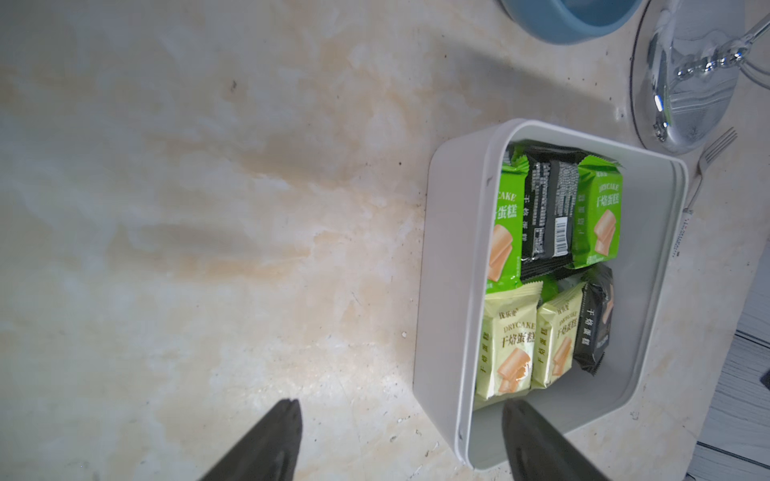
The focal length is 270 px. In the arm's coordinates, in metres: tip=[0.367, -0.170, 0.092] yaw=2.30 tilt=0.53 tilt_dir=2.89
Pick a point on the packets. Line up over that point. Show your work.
Packets: at (598, 216)
Spot straight below the gripper: (336, 317)
Error right in the image ≈ 0.171 m
Error up in the image ≈ 0.054 m
Image right, in the arm's axes = (cos(yaw), sin(yaw)) = (cos(2.30), sin(2.30)) = (-0.666, 0.746)
Image up, in the arm's axes = (-sin(yaw), cos(yaw)) = (-0.746, -0.666)
Move = error right × image right + error up × image up = 0.171 × (-0.666, 0.746) + 0.054 × (-0.746, -0.666) = (-0.154, 0.092) m
Goal = tip + move = (0.367, -0.170) + (-0.154, 0.092) = (0.213, -0.078) m
Length of the move = √((-0.154)² + 0.092²) = 0.179 m
Lined up to begin with (within 0.02 m)? 0.179 ≥ 0.02, so no
